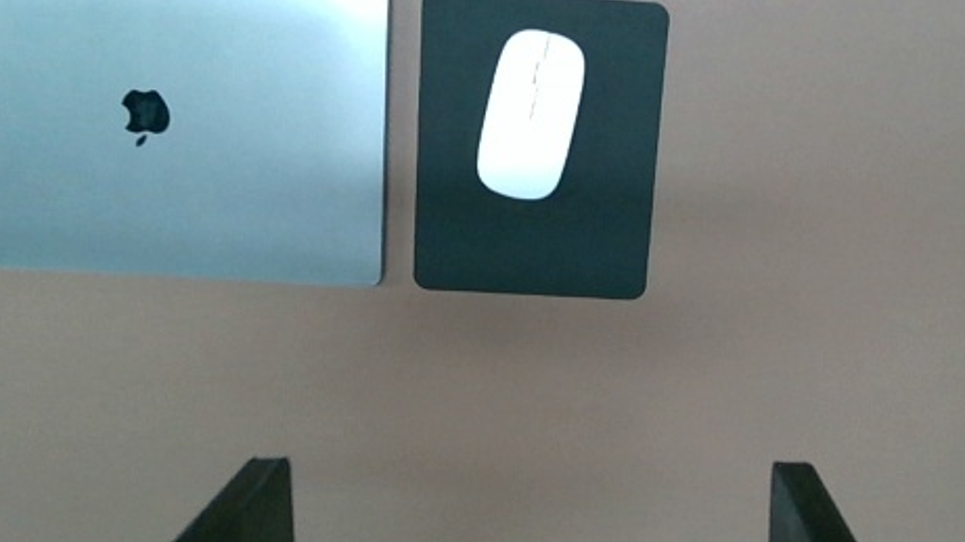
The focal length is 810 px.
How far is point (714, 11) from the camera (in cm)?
54.2
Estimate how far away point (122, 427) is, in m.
0.580
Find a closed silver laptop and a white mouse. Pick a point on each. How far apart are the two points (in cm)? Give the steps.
Closed silver laptop: at (151, 116), depth ≈ 52.9 cm
White mouse: at (532, 116), depth ≈ 52.8 cm
Offset in the image plane ≈ 25.0 cm
Depth offset = 52.9 − 52.8 = 0.1 cm
Total distance = √(offset in the image plane² + depth offset²) = √(25.0² + 0.1²) = 25.0 cm
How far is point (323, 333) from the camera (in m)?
0.573
